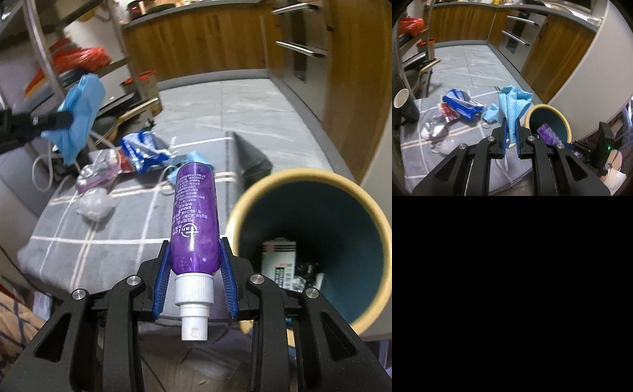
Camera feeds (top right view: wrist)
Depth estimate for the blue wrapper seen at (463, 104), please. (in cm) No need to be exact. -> 29
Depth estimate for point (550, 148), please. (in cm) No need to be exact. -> 7
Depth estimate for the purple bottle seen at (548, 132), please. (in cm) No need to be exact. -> 21
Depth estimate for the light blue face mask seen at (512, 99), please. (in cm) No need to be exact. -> 12
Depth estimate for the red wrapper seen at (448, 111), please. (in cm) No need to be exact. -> 27
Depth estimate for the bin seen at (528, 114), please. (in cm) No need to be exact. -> 37
